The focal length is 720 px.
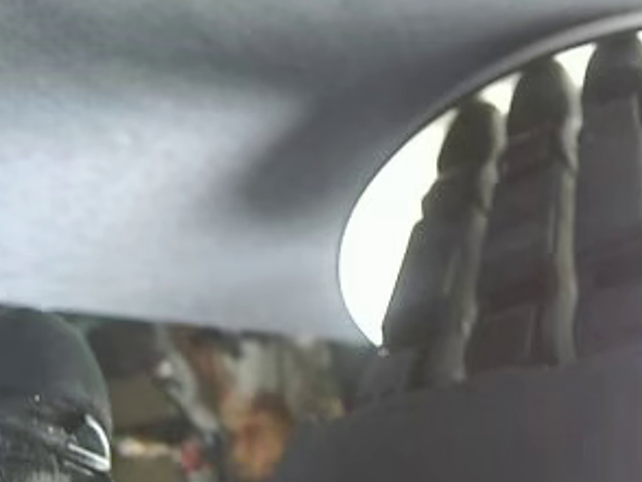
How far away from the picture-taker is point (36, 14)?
0.482 feet

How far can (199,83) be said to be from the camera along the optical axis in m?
0.18

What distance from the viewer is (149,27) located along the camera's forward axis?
0.512ft

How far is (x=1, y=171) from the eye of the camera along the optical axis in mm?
215

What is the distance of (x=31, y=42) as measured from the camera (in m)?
0.16

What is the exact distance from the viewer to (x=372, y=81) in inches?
7.55

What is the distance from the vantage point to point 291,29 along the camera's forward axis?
6.41 inches

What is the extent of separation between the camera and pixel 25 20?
14.8cm

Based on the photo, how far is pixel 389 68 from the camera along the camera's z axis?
187mm

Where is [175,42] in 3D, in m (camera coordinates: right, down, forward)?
(-0.030, -0.043, 0.162)
